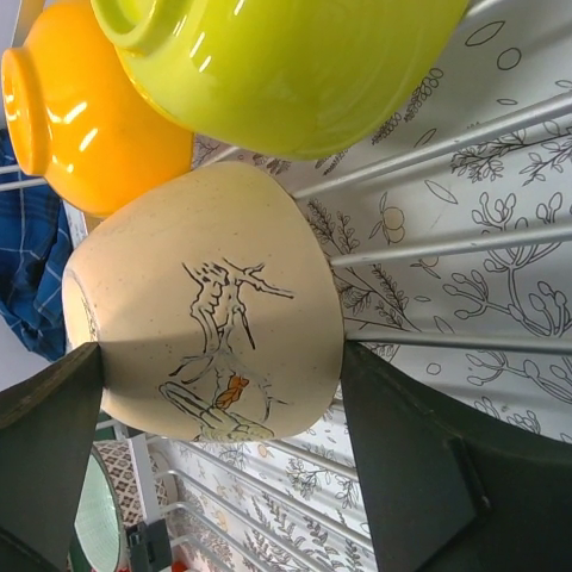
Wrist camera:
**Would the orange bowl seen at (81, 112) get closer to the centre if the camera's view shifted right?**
no

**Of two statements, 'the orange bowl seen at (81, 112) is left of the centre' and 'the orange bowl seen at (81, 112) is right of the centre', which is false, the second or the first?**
the second

